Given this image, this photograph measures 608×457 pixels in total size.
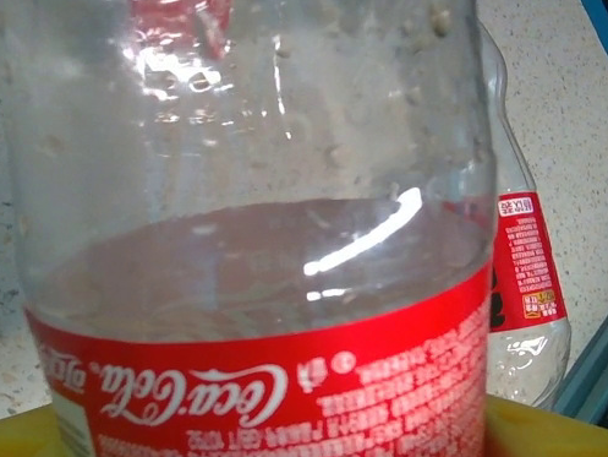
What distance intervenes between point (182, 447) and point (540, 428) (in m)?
0.055

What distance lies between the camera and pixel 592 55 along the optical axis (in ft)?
1.543

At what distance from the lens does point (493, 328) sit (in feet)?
0.740

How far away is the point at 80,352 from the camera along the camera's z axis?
0.178 feet

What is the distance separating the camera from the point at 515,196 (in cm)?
23.3

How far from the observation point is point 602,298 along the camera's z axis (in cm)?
38.3

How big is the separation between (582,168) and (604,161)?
0.135ft

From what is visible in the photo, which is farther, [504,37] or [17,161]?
[504,37]

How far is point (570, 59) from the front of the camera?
1.459 feet

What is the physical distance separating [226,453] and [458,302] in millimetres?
33

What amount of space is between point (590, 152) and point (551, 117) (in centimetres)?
5.6

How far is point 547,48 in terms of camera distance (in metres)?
0.428

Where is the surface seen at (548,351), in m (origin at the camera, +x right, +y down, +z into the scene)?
(0.117, 0.059, 0.229)

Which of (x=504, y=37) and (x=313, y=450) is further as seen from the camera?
(x=504, y=37)

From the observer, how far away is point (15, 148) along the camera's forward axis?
0.582ft

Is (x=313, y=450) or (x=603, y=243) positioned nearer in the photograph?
(x=313, y=450)

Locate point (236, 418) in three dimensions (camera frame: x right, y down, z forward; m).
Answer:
(-0.007, 0.021, 0.051)
